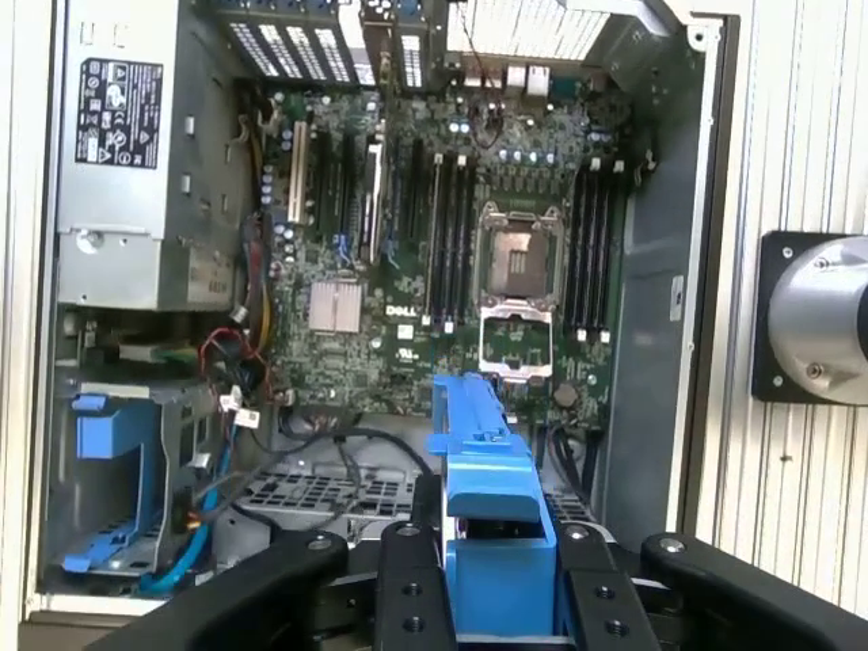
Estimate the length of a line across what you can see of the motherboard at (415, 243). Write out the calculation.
Actual size ~ 30.6 cm
Edges: (272, 235), (619, 256)
Size in pixels = sqrt((619 - 272)**2 + (256 - 235)**2) = 348 px
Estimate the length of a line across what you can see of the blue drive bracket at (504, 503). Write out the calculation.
Actual size ~ 1.9 cm
Edges: (446, 512), (543, 498)
Size in pixels = sqrt((543 - 446)**2 + (512 - 498)**2) = 98 px
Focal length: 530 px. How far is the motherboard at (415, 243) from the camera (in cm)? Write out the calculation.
Distance = focal length * actual size / size in pixels = 530 * 30.6 / 348 = 46.6 cm
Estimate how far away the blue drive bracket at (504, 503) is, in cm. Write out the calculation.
Distance = focal length * actual size / size in pixels = 530 * 1.9 / 98 = 10.3 cm
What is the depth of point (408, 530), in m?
0.108
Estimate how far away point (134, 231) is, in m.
0.323
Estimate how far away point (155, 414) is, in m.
0.378
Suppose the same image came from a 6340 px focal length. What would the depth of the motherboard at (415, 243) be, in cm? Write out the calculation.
Distance = focal length * actual size / size in pixels = 6340 * 30.6 / 348 = 557.5 cm
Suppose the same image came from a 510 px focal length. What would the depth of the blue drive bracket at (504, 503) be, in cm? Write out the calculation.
Distance = focal length * actual size / size in pixels = 510 * 1.9 / 98 = 9.9 cm
